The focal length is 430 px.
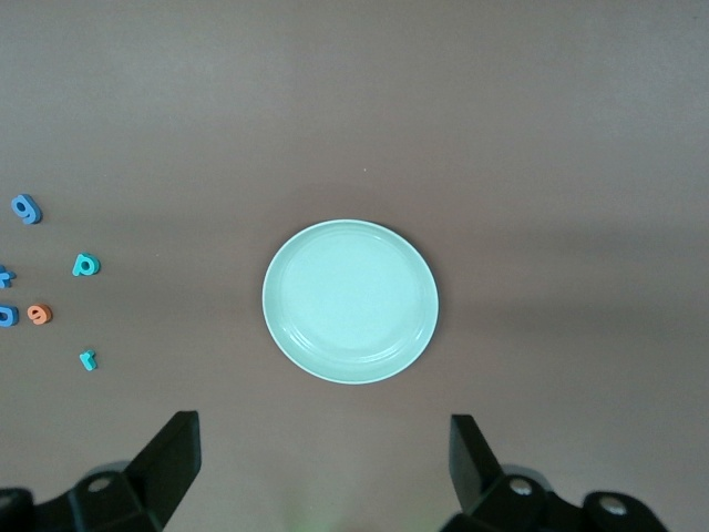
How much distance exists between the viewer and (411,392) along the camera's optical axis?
53.3 centimetres

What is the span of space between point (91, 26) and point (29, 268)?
30.4 cm

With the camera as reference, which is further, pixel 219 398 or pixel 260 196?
pixel 219 398

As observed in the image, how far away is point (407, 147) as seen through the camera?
447 millimetres

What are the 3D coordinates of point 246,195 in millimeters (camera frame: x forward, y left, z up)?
(480, 124, 81)

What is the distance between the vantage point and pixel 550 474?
547mm

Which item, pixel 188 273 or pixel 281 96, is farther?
pixel 188 273

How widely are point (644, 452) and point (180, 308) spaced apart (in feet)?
1.97

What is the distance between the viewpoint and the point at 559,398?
0.51m

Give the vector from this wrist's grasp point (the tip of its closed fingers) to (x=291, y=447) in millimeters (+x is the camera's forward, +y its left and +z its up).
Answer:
(414, 78, -183)

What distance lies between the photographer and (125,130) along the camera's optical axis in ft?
1.55

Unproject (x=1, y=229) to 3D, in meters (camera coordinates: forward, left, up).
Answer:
(0.526, 0.440, 0.047)

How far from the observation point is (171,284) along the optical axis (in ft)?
1.72

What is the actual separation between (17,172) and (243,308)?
309 mm

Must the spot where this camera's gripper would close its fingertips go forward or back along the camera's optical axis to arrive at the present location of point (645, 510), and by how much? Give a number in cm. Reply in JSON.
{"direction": "back", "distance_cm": 6.9}

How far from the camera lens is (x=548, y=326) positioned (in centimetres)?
48.8

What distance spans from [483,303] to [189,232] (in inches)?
13.76

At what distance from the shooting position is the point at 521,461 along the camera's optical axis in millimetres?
546

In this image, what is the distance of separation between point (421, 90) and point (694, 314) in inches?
15.10

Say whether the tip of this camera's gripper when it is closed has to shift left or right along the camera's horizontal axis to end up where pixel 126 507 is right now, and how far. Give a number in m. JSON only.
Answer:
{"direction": "left", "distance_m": 0.043}

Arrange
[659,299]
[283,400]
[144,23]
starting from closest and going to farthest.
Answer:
[144,23], [659,299], [283,400]

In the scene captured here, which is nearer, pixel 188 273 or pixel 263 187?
pixel 263 187

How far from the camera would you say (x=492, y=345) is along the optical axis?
0.50 meters

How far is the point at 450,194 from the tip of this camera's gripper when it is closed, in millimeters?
341

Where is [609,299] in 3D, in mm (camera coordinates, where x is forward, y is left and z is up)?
(471, -280, -35)

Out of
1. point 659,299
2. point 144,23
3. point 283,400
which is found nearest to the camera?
point 144,23

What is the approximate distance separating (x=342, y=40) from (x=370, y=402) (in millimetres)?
416
